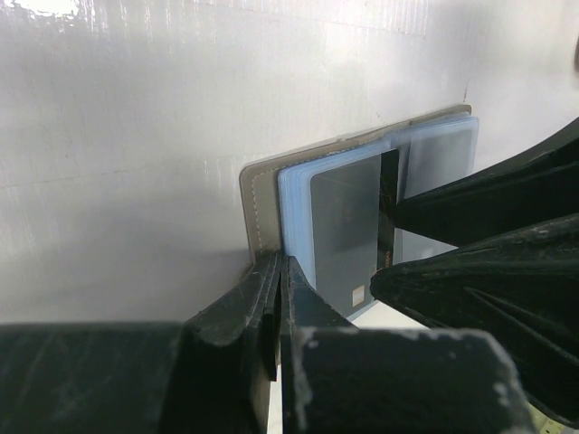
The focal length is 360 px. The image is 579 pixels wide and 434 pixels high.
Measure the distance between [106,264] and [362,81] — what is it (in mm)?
125

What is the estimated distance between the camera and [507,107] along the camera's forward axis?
24.6cm

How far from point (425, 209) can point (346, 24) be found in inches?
3.72

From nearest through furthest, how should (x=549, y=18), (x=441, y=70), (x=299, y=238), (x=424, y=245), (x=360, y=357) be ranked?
(x=360, y=357) < (x=299, y=238) < (x=441, y=70) < (x=424, y=245) < (x=549, y=18)

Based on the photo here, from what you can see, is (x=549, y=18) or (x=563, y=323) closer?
(x=563, y=323)

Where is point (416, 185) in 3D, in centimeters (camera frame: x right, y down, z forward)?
(6.7, -1.9, 19.1)

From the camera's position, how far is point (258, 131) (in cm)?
13.2

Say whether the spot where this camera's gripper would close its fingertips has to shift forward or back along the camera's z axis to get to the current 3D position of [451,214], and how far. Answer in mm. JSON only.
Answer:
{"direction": "forward", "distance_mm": 26}

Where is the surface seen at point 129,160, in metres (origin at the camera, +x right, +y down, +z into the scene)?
(-0.050, -0.018, 0.108)

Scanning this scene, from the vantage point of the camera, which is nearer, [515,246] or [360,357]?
[360,357]

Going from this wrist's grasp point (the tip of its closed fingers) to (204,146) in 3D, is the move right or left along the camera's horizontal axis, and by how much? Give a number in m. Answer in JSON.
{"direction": "left", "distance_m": 0.026}

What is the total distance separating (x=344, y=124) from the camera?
0.16 m

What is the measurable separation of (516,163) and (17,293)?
0.641 ft

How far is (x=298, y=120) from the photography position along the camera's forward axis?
14.1 centimetres

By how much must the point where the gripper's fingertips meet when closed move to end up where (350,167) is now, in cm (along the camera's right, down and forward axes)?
(3.0, -3.9, 0.7)

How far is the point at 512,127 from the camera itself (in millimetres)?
262

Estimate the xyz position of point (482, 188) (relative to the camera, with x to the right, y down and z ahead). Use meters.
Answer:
(0.088, -0.015, 0.164)

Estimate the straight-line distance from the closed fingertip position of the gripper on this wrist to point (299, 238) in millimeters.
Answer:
11

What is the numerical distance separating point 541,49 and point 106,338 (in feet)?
1.05

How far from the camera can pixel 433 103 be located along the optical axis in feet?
0.63

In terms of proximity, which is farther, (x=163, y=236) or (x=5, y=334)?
(x=163, y=236)

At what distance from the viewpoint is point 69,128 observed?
0.10 meters

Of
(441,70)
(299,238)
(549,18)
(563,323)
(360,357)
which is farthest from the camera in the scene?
(549,18)

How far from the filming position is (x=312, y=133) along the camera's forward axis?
5.83 inches

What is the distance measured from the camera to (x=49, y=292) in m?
0.11

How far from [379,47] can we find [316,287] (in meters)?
0.11
